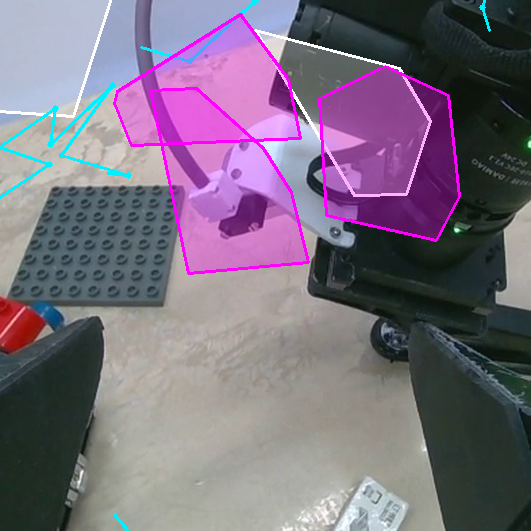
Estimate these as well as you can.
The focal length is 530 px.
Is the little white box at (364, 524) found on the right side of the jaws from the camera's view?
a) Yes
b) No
a
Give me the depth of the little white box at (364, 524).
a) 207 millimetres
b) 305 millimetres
b
